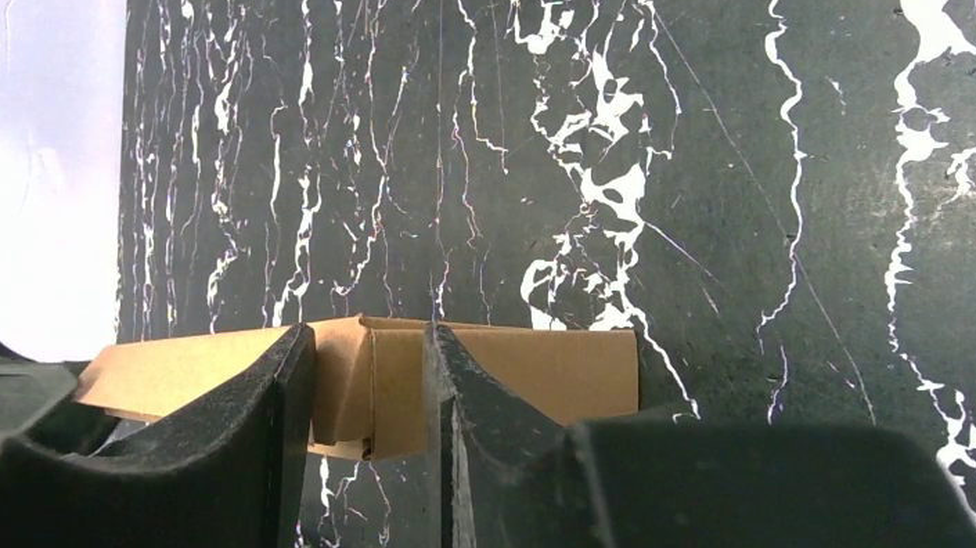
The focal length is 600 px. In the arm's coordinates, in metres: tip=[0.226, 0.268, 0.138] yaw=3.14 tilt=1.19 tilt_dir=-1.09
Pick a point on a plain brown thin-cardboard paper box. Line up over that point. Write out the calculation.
Plain brown thin-cardboard paper box: pixel (568, 368)
Spot straight below the gripper: (368, 338)
Offset right in the picture: about 0.003 m
Offset up in the picture: about -0.012 m
Picture right, in the arm's axes = (cos(yaw), sin(yaw)) = (cos(3.14), sin(3.14)) = (-1.000, 0.002)
Picture up, in the arm's axes = (-sin(yaw), cos(yaw)) = (-0.002, -1.000)
Move = offset right * picture right + offset up * picture up = 0.003 * (-1.000, 0.002) + (-0.012) * (-0.002, -1.000) = (-0.003, 0.012) m
New position = tip + move = (0.226, 0.268) + (-0.003, 0.012) = (0.223, 0.280) m
Distance to move = sqrt((-0.003)^2 + 0.012^2) = 0.012 m
Lined up before the move (within 0.02 m)? 0.012 < 0.02, so yes
